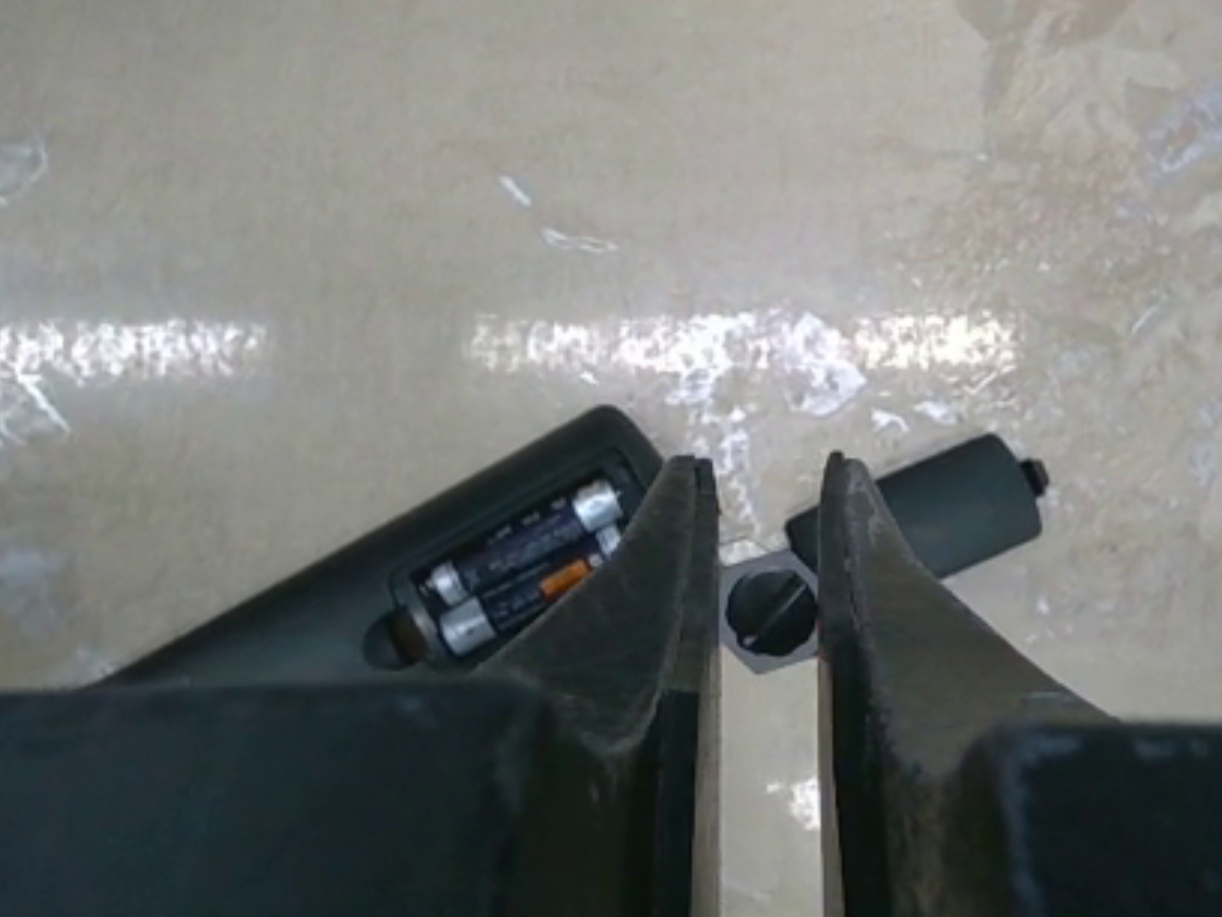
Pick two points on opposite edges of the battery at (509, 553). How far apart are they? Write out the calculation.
Physical size ~ 4.3 cm
Endpoints: (435, 594), (616, 495)
Size in the image = sqrt((616 - 435)**2 + (594 - 495)**2) = 206 px
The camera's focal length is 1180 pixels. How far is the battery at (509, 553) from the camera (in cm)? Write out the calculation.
Distance = focal length * physical size / size in the image = 1180 * 4.3 / 206 = 24.6 cm
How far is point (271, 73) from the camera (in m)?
0.273
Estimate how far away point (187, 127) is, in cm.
26.9
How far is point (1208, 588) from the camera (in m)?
0.292
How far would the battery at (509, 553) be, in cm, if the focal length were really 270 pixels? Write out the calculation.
Distance = focal length * physical size / size in the image = 270 * 4.3 / 206 = 5.6 cm
